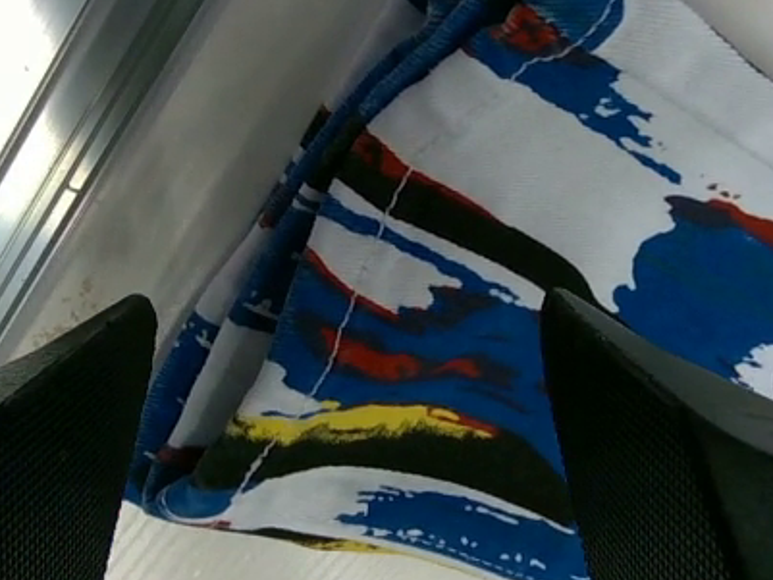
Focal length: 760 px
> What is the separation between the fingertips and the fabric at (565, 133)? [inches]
About 2.3 inches.
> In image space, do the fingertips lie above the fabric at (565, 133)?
No.
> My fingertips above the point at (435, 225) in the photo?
No.
